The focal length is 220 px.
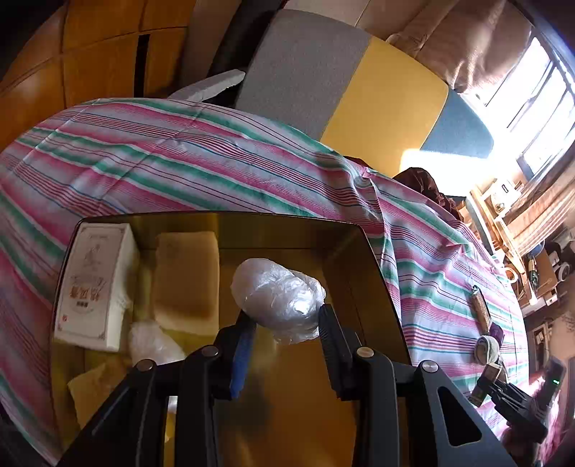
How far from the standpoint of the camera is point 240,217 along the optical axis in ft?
0.605

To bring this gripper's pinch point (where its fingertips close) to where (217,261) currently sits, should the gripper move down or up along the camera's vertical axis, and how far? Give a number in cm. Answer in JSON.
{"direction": "up", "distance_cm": 2.7}

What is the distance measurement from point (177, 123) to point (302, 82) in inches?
22.99

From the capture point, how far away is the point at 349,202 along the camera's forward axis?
1.009ft

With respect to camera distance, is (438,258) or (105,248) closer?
(105,248)

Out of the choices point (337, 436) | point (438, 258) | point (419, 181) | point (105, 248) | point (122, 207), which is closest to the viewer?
point (105, 248)

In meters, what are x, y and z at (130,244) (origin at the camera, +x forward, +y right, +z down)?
(0.147, -0.126, -0.006)

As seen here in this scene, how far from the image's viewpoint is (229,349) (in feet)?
0.251

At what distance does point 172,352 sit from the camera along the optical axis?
0.125 metres

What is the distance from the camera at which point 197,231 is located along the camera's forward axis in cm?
18.2

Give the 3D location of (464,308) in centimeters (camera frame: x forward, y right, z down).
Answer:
(31.2, 34.3, 10.9)

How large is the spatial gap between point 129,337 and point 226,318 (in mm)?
86

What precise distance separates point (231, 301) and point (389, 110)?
861mm

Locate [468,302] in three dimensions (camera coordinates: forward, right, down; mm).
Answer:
(327, 372, 103)

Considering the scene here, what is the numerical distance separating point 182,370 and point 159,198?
22.2 cm

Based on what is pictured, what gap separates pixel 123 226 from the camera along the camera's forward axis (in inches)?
5.46

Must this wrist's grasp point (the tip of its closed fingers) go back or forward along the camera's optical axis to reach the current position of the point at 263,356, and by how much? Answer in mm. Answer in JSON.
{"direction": "forward", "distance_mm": 42}

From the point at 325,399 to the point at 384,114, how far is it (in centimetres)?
89.2

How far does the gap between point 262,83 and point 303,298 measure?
34.19 inches

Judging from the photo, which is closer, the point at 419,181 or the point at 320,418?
the point at 320,418

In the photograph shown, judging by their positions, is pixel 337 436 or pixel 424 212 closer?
pixel 337 436

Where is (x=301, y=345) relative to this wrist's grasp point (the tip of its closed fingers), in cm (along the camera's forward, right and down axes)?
(5.8, 1.5, 5.0)

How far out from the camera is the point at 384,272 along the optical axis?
0.249m

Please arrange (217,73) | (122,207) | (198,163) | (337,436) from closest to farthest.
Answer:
(337,436) → (122,207) → (198,163) → (217,73)

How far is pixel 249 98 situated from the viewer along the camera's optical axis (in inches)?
27.93

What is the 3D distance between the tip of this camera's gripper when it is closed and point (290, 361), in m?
0.078

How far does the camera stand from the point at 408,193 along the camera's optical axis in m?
0.436
